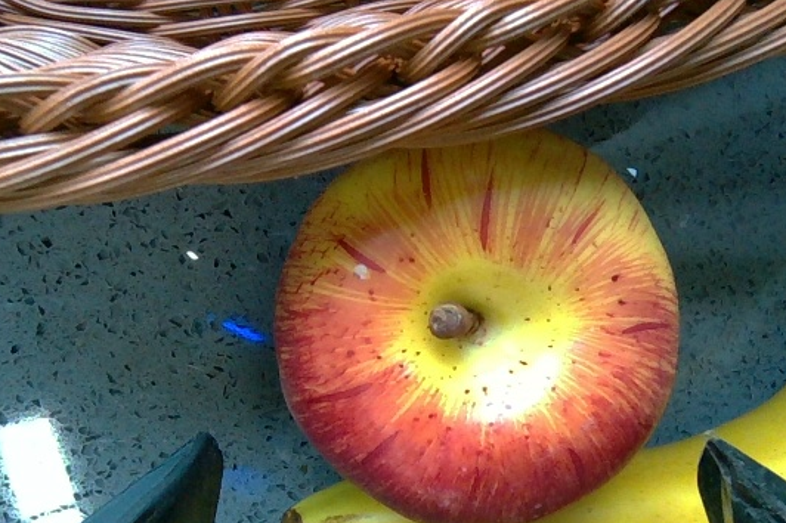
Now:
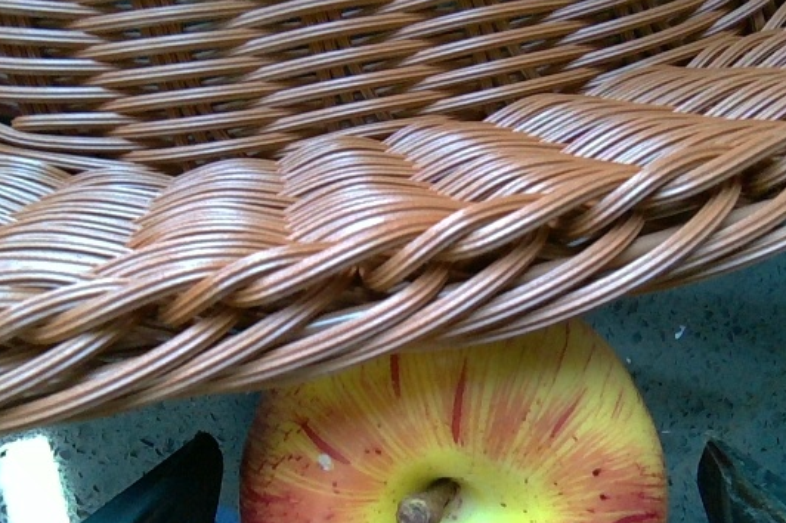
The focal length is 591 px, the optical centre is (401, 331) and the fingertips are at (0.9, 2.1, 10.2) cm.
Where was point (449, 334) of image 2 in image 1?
[475, 119]
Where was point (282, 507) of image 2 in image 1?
[321, 318]
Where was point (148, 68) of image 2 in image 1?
out of view
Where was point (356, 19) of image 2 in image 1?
out of view
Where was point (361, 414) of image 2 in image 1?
[395, 225]
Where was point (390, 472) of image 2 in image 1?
[423, 281]
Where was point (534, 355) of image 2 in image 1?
[555, 168]
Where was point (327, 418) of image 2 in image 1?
[362, 232]
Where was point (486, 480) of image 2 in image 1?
[512, 294]
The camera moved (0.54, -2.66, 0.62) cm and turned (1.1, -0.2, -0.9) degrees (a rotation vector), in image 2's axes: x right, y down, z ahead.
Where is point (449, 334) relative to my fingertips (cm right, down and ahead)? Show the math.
In image 1: (475, 119)
Lens distortion: small
Corrected for the turn = (475, 119) rotated by (-1.1, 0.2, 0.9) degrees = (480, 133)
Parallax in y = 133 - 334 = -201 px
Pixels from centre = 133 - 331 = -198 px
Depth = (focal length * move down - pixels from centre * move ahead) / parallax = (591 * (-2.66) - (-198) * 0.62) / (-201) = (-1572.06 - (-122.76)) / (-201) = -1449.3 / (-201) = 7.2 cm
Right of the camera = (x - centre x) * depth / focal length = (449 - 401) * 7.2 / 591 = 0.6 cm
Down from the camera = (y - centre y) * depth / focal length = (334 - 331) * 7.2 / 591 = 0.0 cm
Offset = (right, down, depth) - fingertips = (0.6, 0.0, 7.2) - (0.9, 2.1, 10.2) = (-0.3, -2.1, -3.0) cm
Is that point where the fingertips would close? no
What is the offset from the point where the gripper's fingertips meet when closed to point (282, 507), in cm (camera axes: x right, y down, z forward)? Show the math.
In image 1: (321, 318)
Lens distortion: small
Corrected for the turn = (321, 318) rotated by (-1.1, 0.2, 0.9) degrees = (323, 328)
Parallax in y = 328 - 507 = -179 px
Pixels from centre = 328 - 331 = -3 px
Depth = (focal length * move down - pixels from centre * move ahead) / parallax = (591 * (-2.66) - (-3) * 0.62) / (-179) = (-1572.06 - (-1.86)) / (-179) = -1570.2 / (-179) = 8.8 cm
Right of the camera = (x - centre x) * depth / focal length = (282 - 401) * 8.8 / 591 = -1.8 cm
Down from the camera = (y - centre y) * depth / focal length = (507 - 331) * 8.8 / 591 = 2.6 cm
Offset = (right, down, depth) - fingertips = (-1.8, 2.6, 8.8) - (0.9, 2.1, 10.2) = (-2.7, 0.5, -1.4) cm
Is that point where the fingertips would close? maybe
